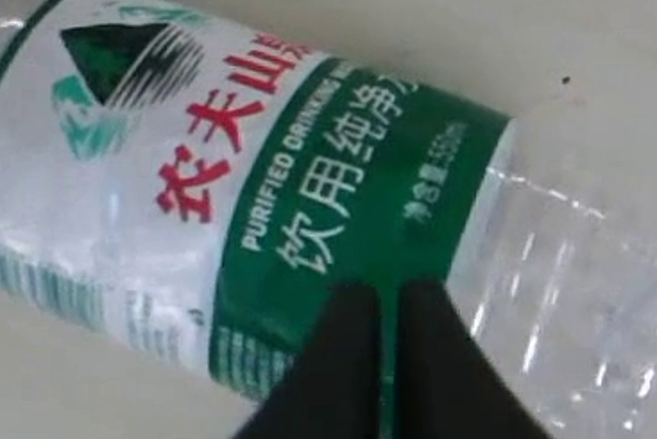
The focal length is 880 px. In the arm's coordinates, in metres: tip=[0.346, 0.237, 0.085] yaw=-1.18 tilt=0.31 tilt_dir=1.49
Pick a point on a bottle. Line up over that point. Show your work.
Bottle: pixel (162, 172)
Spot straight below the gripper: (450, 236)
Gap right in the image: about -0.056 m
Gap up in the image: about 0.008 m
Image right, in the arm's axes = (cos(yaw), sin(yaw)) = (cos(-1.18), sin(-1.18)) = (0.381, -0.925)
Image up, in the arm's axes = (-sin(yaw), cos(yaw)) = (0.925, 0.381)
Move = gap right * image right + gap up * image up = -0.056 * (0.381, -0.925) + 0.008 * (0.925, 0.381) = (-0.014, 0.055) m
Goal = tip + move = (0.346, 0.237) + (-0.014, 0.055) = (0.332, 0.292) m
Length of the move = sqrt((-0.014)^2 + 0.055^2) = 0.057 m
Already lined up (within 0.02 m)? 0.057 >= 0.02, so no
